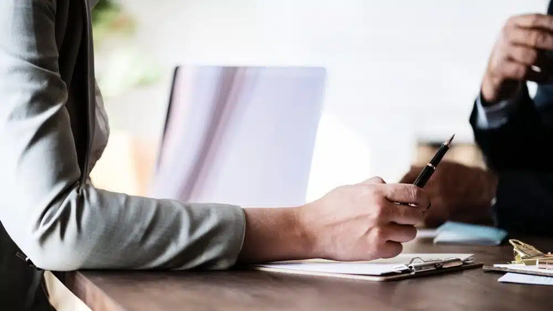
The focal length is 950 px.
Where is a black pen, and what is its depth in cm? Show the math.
Location: (432, 165)
Endpoints: (405, 204), (453, 134)
Apparent size = sqrt((453 - 405)**2 + (204 - 134)**2) = 85 px
Physical size ~ 9.0 cm
Depth = focal length * physical size / apparent size = 950 * 9.0 / 85 = 100.6 cm
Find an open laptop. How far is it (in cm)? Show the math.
Location: (240, 135)
Endpoints: (155, 172), (323, 97)
Apparent size = sqrt((323 - 155)**2 + (172 - 97)**2) = 184 px
Physical size ~ 22.7 cm
Depth = focal length * physical size / apparent size = 950 * 22.7 / 184 = 117.2 cm
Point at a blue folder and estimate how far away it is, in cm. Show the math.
Location: (469, 234)
Endpoints: (437, 233), (506, 236)
Apparent size = sqrt((506 - 437)**2 + (236 - 233)**2) = 69 px
Physical size ~ 10.0 cm
Depth = focal length * physical size / apparent size = 950 * 10.0 / 69 = 137.7 cm
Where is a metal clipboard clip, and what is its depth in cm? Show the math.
Location: (431, 264)
Endpoints: (393, 268), (474, 259)
Apparent size = sqrt((474 - 393)**2 + (268 - 259)**2) = 81 px
Physical size ~ 8.5 cm
Depth = focal length * physical size / apparent size = 950 * 8.5 / 81 = 99.7 cm
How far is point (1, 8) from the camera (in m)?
0.938
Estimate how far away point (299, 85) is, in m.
1.130
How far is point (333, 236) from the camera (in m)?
0.976
